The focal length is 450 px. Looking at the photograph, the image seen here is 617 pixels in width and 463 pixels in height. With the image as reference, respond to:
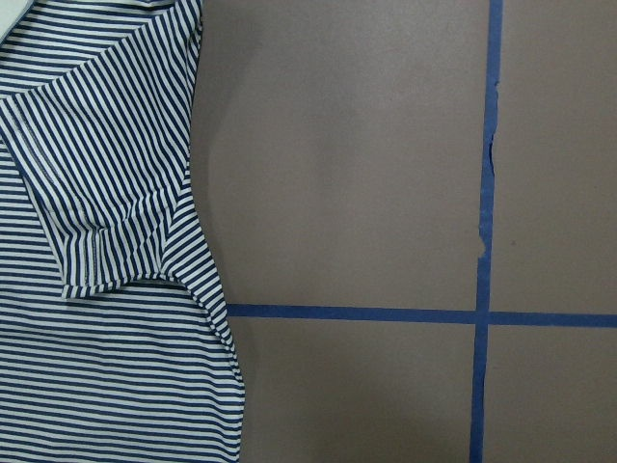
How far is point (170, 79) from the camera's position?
32.5 centimetres

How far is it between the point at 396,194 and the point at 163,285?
0.187m

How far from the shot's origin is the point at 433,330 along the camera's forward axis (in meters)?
0.337

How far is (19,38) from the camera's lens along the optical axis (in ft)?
1.096

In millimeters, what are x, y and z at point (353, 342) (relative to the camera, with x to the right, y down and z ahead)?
(33, 85, 338)

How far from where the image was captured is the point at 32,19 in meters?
0.333

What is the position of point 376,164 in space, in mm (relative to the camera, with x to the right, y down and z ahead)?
(50, -49, 335)

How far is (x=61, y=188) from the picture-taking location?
0.321 metres

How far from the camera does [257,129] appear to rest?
0.336 metres

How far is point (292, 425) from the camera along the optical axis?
1.113 ft

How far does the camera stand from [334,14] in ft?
1.092

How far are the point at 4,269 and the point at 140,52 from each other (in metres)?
0.192

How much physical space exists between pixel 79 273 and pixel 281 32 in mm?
233

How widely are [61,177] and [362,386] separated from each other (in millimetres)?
273

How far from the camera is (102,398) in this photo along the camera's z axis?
33.4 centimetres

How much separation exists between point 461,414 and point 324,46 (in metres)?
0.296

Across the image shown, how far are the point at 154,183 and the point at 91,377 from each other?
0.153 meters

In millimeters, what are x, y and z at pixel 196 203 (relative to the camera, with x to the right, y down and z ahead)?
(-86, -20, 338)
